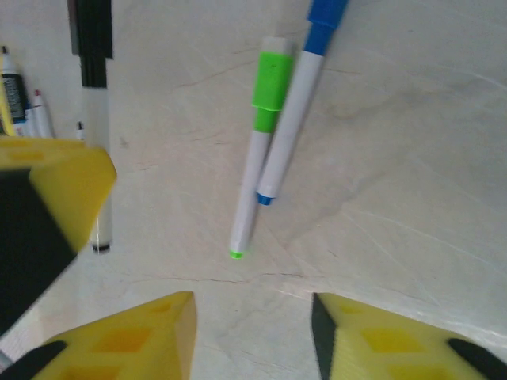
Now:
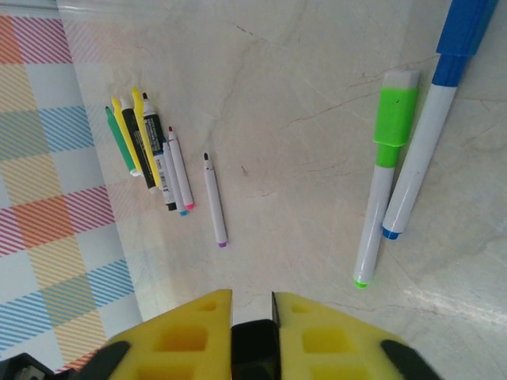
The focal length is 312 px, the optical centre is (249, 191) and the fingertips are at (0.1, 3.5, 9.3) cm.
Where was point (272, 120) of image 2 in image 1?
[155, 86]
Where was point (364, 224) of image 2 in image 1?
[241, 193]
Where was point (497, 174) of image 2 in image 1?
[351, 139]
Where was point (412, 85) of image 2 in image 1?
[286, 51]
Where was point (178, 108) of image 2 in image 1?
[49, 69]
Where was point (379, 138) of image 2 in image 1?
[257, 102]
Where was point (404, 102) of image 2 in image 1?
[279, 67]
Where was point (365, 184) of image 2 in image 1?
[244, 152]
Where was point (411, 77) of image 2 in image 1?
[286, 44]
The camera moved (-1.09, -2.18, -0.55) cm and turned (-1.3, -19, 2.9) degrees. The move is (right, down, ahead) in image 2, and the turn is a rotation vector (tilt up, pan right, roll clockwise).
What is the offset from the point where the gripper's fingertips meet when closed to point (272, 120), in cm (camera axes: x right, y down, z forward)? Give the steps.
Same point in image 1: (155, 86)
Lens distortion: small
Without the rotation = (155, 86) rotated by (1.3, 19, -2.9) degrees = (256, 85)
Disparity in y = 85 − 120 = -35 px
Pixels from centre = 85 − 191 = -106 px
Depth = (focal length × move down − pixels from centre × move ahead) ÷ disparity = (312 × (-2.18) − (-106) × (-0.55)) ÷ (-35) = (-680.16 − 58.3) ÷ (-35) = -738.46 ÷ (-35) = 21.1 cm
Right of the camera = (x − centre x) × depth ÷ focal length = (272 − 249) × 21.1 ÷ 312 = 1.6 cm
Down from the camera = (y − centre y) × depth ÷ focal length = (120 − 191) × 21.1 ÷ 312 = -4.8 cm
Offset = (right, down, depth) − fingertips = (1.6, -4.8, 21.1) − (0.1, 3.5, 9.3) = (1.5, -8.3, 11.8) cm
Between the fingers? no
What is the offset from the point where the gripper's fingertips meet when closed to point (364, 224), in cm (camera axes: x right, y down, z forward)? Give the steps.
Same point in image 1: (241, 193)
Lens distortion: small
Without the rotation = (241, 193) rotated by (1.3, 19, -2.9) degrees = (347, 183)
Disparity in y = 183 − 224 = -41 px
Pixels from centre = 183 − 191 = -8 px
Depth = (focal length × move down − pixels from centre × move ahead) ÷ disparity = (312 × (-2.18) − (-8) × (-0.55)) ÷ (-41) = (-680.16 − 4.4) ÷ (-41) = -684.56 ÷ (-41) = 16.7 cm
Right of the camera = (x − centre x) × depth ÷ focal length = (364 − 249) × 16.7 ÷ 312 = 6.2 cm
Down from the camera = (y − centre y) × depth ÷ focal length = (224 − 191) × 16.7 ÷ 312 = 1.8 cm
Offset = (right, down, depth) − fingertips = (6.2, 1.8, 16.7) − (0.1, 3.5, 9.3) = (6.1, -1.7, 7.4) cm
Between the fingers? no
